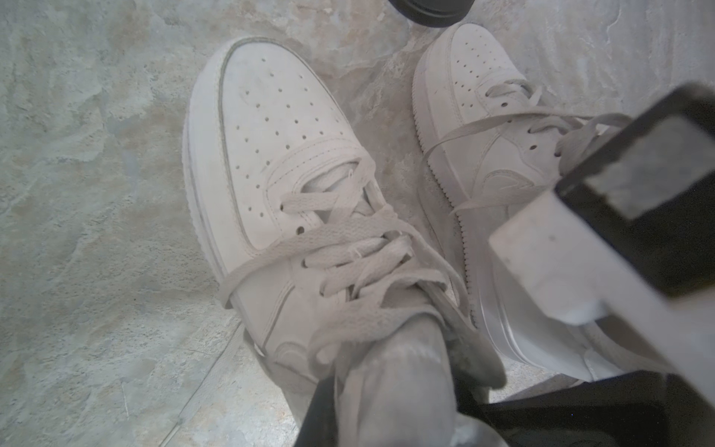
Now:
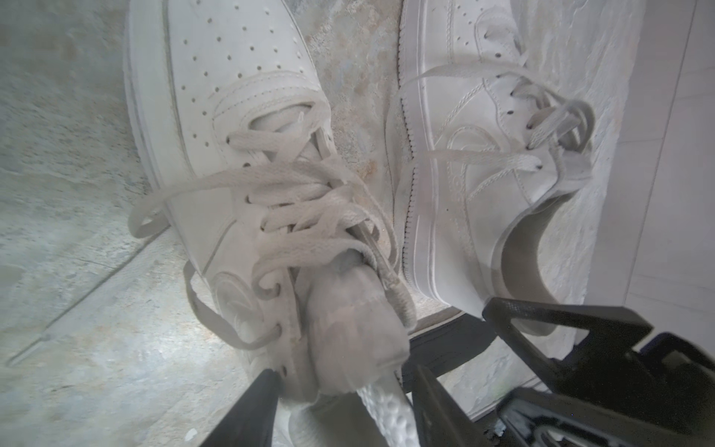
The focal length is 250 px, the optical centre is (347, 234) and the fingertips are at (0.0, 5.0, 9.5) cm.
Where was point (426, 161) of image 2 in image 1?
[467, 212]
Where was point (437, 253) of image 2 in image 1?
[506, 306]
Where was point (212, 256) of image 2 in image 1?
[273, 326]
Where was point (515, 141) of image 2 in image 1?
[546, 171]
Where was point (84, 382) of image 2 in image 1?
out of view
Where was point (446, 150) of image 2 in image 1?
[481, 198]
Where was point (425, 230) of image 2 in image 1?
[487, 281]
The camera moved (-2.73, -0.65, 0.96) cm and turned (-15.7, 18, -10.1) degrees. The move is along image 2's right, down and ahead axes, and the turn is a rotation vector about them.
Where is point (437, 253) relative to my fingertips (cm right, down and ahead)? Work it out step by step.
Match in image 1: (506, 306)
Lens distortion: small
Without the rotation = (506, 306) rotated by (15.7, -18, 10.1) degrees = (400, 247)
Parallax in x = 400 - 437 = -37 px
Pixels from centre = 400 - 347 = 53 px
Depth = (focal length × move right - pixels from centre × move ahead) / parallax = (250 × (-2.73) - 53 × 0.96) / (-37) = (-682.5 - 50.88) / (-37) = -733.38 / (-37) = 19.8 cm
Right of the camera = (x - centre x) × depth / focal length = (437 - 347) × 19.8 / 250 = 7.1 cm
Down from the camera = (y - centre y) × depth / focal length = (253 - 234) × 19.8 / 250 = 1.5 cm
From the fingertips = (right, down, depth) - fingertips = (7.1, 1.5, 19.8) - (0.0, 5.0, 9.5) = (7.1, -3.5, 10.3) cm
Between the fingers? no
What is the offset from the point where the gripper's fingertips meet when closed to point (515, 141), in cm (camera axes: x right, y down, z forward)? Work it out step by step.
Match in image 1: (546, 171)
Lens distortion: small
Without the rotation = (546, 171) rotated by (15.7, -18, 10.1) degrees = (463, 138)
Parallax in x = 463 - 515 = -52 px
Pixels from centre = 463 - 347 = 116 px
Depth = (focal length × move right - pixels from centre × move ahead) / parallax = (250 × (-2.73) - 116 × 0.96) / (-52) = (-682.5 - 111.36) / (-52) = -793.86 / (-52) = 15.3 cm
Right of the camera ≈ 10.3 cm
Down from the camera ≈ -5.3 cm
From the fingertips = (right, down, depth) - fingertips = (10.3, -5.3, 15.3) - (0.0, 5.0, 9.5) = (10.3, -10.3, 5.8) cm
Between the fingers? no
